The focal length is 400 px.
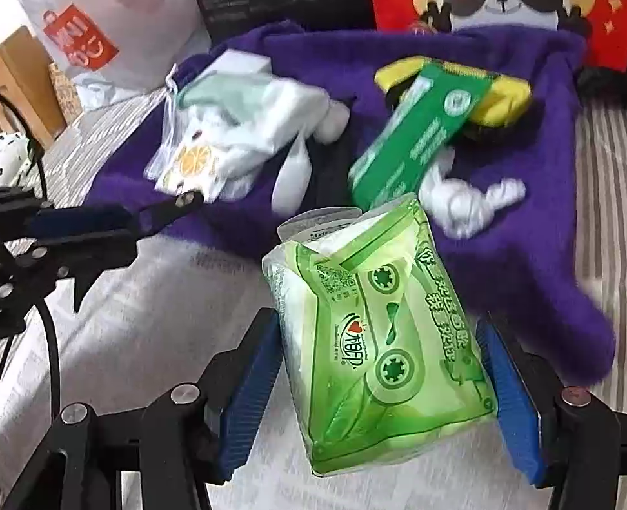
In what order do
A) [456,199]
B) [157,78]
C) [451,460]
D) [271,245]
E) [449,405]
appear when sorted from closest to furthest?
[449,405]
[451,460]
[456,199]
[271,245]
[157,78]

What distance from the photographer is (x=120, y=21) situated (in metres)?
0.345

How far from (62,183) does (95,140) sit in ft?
0.222

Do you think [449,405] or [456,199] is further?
[456,199]

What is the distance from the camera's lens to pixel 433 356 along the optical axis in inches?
3.77

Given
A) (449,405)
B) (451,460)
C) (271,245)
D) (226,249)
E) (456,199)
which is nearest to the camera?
(449,405)

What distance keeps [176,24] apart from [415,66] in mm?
300

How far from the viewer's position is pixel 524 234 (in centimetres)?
16.6

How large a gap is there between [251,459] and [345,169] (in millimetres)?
180

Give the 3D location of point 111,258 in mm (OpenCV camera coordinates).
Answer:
(-98, 4, 174)

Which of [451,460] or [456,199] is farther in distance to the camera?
[456,199]

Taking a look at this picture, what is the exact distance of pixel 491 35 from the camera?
0.246 metres

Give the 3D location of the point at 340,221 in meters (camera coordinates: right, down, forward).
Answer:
(0.009, -0.011, 0.128)

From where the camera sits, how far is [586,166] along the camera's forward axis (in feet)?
0.692

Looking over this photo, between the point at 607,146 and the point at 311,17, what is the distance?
29.2 centimetres

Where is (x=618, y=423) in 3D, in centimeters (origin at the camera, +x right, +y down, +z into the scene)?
(5.9, 3.7, 5.7)

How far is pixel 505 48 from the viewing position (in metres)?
0.245

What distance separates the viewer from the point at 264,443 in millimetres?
178

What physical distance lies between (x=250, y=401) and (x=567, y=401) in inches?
2.82

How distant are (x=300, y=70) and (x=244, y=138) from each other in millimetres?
129

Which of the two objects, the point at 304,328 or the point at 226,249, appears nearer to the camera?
the point at 304,328

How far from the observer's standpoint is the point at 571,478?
5.0 centimetres

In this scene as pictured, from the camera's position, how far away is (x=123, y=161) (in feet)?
0.981
